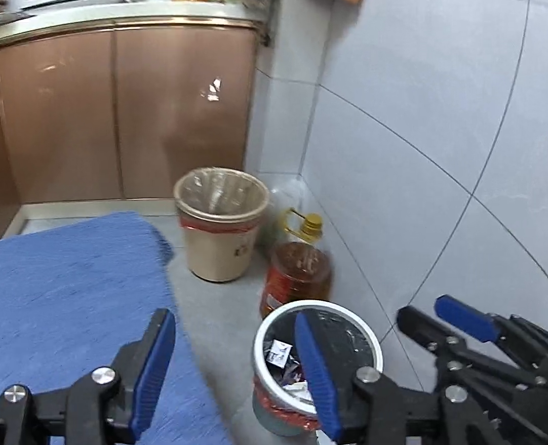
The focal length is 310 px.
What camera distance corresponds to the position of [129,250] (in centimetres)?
37.1

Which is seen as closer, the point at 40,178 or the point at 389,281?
the point at 389,281

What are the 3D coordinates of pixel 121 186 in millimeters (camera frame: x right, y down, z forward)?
(-569, -142, 1065)

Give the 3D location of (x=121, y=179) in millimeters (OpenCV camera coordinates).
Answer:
(-562, -165, 1050)

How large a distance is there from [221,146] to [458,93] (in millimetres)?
853

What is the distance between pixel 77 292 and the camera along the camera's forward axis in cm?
30.1

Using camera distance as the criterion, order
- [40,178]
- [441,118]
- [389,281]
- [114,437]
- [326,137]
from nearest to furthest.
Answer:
[114,437] < [441,118] < [389,281] < [326,137] < [40,178]

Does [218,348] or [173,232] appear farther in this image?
[173,232]

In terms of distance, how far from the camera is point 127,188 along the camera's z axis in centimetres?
107.9

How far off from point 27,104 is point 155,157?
52.5 cm

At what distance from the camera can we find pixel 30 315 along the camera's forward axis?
0.257 meters

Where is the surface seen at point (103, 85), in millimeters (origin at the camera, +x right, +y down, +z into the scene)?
(-537, -455, 827)

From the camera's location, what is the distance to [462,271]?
0.404 meters

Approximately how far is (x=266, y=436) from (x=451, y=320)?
1.977ft

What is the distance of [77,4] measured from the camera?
0.963m

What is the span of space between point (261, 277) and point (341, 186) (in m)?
0.434

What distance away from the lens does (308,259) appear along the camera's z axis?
0.775m

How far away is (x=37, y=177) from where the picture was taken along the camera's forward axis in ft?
3.041

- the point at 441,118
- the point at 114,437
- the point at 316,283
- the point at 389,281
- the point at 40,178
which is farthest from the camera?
the point at 40,178

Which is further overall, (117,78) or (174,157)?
(174,157)

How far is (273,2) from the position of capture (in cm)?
70.8

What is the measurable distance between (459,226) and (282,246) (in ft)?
1.530

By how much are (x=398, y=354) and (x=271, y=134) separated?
68.7 cm
